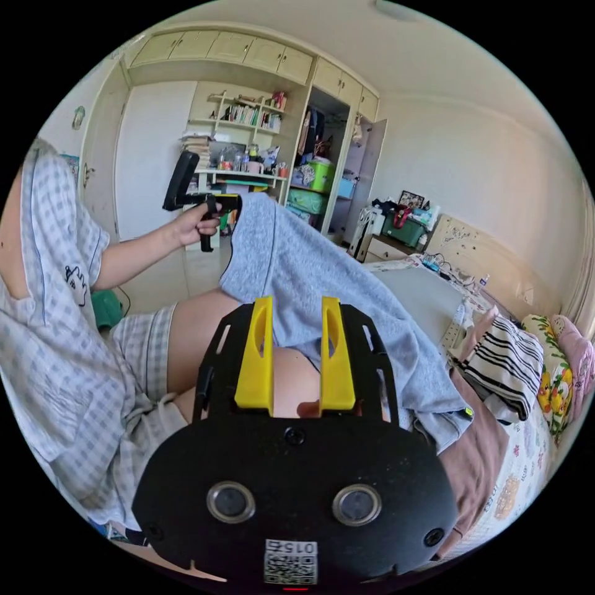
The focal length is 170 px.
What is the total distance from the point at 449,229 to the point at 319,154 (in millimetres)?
2695

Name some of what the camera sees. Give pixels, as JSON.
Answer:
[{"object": "striped cloth", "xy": [502, 365]}, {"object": "bed", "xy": [514, 477]}, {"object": "sweatshirt", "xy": [322, 279]}]

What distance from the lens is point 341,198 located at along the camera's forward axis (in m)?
3.330

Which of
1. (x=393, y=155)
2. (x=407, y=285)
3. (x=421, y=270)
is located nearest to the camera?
(x=407, y=285)

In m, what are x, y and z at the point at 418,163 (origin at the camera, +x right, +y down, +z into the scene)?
(2.026, -2.362, 2.016)

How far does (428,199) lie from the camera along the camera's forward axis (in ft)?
7.026

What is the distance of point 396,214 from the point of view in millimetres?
2333

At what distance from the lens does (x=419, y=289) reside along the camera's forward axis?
112.8 cm

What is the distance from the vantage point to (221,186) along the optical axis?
2.190 m

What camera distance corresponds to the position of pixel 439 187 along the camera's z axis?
1913 millimetres

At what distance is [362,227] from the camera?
270.0cm

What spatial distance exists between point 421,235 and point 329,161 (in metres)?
2.048

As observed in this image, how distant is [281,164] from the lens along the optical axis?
2.280m

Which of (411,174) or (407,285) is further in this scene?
(411,174)

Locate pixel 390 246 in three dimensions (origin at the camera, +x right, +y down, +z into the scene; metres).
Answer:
(1.335, -0.808, 2.327)

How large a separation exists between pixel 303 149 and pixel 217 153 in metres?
1.337

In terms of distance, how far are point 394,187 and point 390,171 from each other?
0.339 meters
